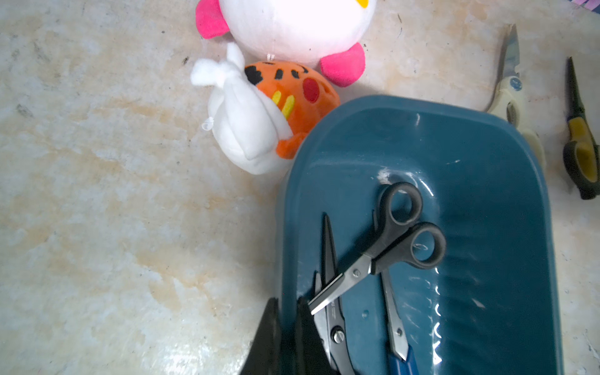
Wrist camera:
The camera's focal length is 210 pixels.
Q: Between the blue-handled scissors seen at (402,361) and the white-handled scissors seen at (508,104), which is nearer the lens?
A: blue-handled scissors
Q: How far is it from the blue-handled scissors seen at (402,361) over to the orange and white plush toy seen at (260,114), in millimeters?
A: 185
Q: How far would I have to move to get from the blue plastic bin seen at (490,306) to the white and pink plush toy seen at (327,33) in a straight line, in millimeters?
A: 204
